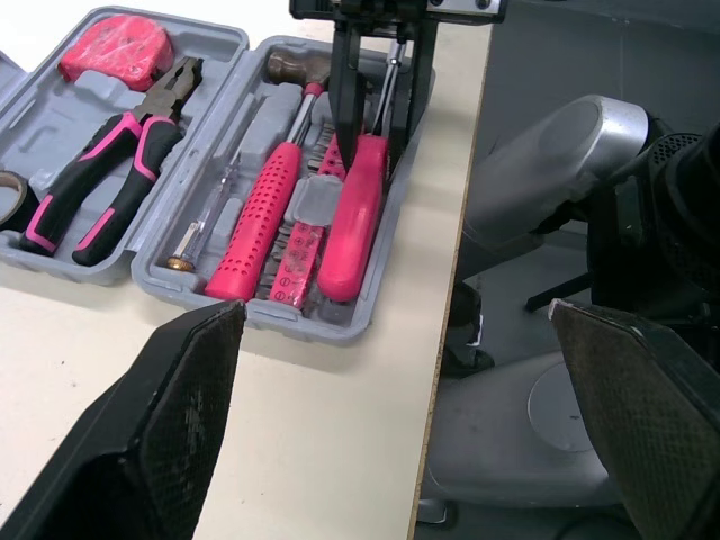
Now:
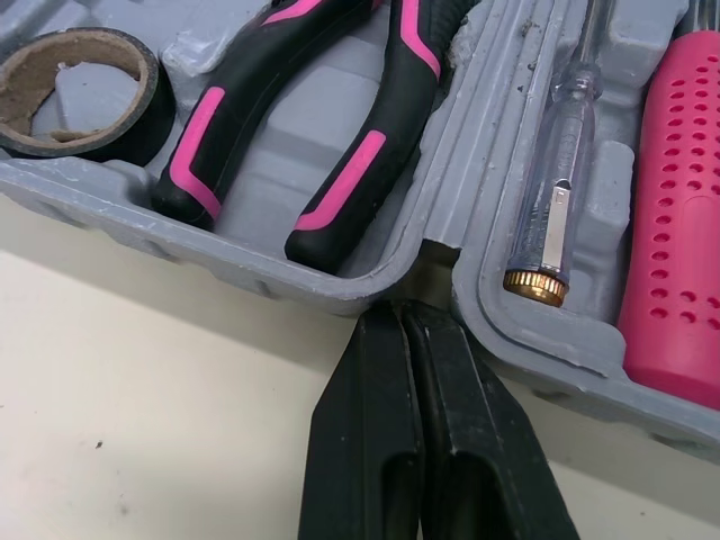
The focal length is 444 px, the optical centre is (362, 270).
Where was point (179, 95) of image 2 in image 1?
[38, 198]
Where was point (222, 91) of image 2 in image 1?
[51, 196]
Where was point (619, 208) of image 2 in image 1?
[226, 228]
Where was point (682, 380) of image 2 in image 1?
[215, 291]
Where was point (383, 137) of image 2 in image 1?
[113, 210]
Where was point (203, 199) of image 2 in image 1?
[42, 243]
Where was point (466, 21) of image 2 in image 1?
[171, 151]
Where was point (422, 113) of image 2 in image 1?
[140, 196]
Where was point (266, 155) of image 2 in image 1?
[81, 220]
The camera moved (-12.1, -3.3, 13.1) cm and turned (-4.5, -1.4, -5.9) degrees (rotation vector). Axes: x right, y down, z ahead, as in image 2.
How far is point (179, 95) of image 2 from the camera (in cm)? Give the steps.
Same point in image 1: (38, 198)
Lens distortion: small
Without the rotation = (38, 198) rotated by (4.5, 1.4, 5.9) degrees = (59, 131)
Parallax in x = 59 - 179 = -120 px
Pixels from centre = 59 - 362 = -303 px
Depth = (focal length * move right - pixels from centre * move ahead) / parallax = (444 * (-12.1) - (-303) * 13.1) / (-120) = (-5372.4 - (-3969.3)) / (-120) = -1403.1 / (-120) = 11.7 cm
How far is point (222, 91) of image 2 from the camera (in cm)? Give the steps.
Same point in image 1: (51, 196)
Lens distortion: small
Without the rotation = (51, 196) rotated by (4.5, 1.4, 5.9) degrees = (72, 130)
Parallax in x = 72 - 222 = -150 px
Pixels from centre = 72 - 362 = -290 px
Depth = (focal length * move right - pixels from centre * move ahead) / parallax = (444 * (-12.1) - (-290) * 13.1) / (-150) = (-5372.4 - (-3799)) / (-150) = -1573.4 / (-150) = 10.5 cm
